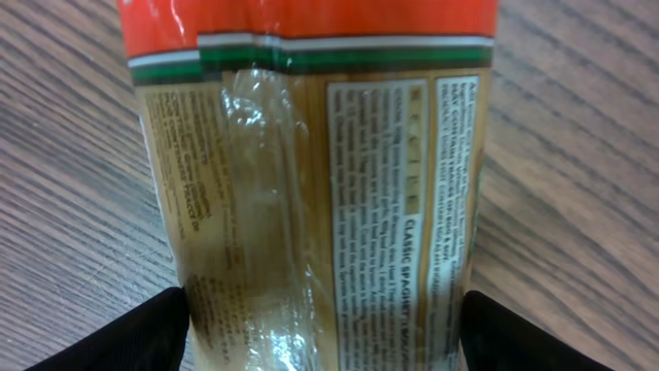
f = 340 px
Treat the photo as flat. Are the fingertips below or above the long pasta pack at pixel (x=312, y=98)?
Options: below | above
below
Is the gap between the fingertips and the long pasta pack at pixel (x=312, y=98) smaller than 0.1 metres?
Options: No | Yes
Yes
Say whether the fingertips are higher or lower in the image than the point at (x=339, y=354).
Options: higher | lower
higher
